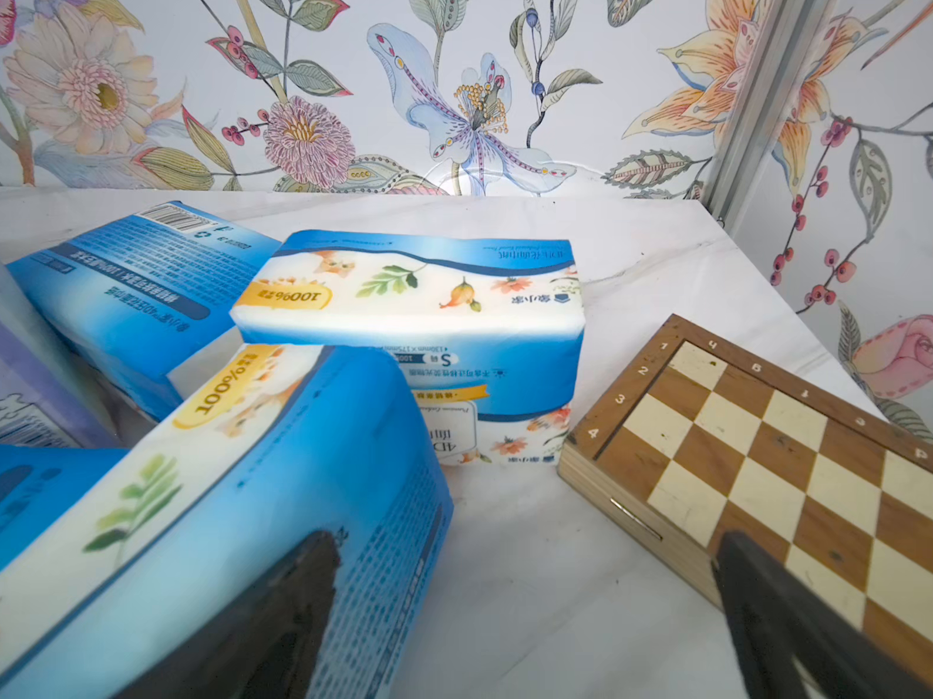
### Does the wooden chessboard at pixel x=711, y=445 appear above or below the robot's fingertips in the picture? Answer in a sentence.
In the picture, the wooden chessboard at pixel x=711, y=445 is above the robot's fingertips.

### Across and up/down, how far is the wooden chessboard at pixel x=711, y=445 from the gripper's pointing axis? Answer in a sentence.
It's 8.8 cm right and 4.1 cm down in the gripper's frame.

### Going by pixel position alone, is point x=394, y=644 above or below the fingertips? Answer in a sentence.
In the photo, point x=394, y=644 is below the fingertips.

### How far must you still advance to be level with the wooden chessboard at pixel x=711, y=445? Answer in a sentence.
I'd say 8.4 cm.

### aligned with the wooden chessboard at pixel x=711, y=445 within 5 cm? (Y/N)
N

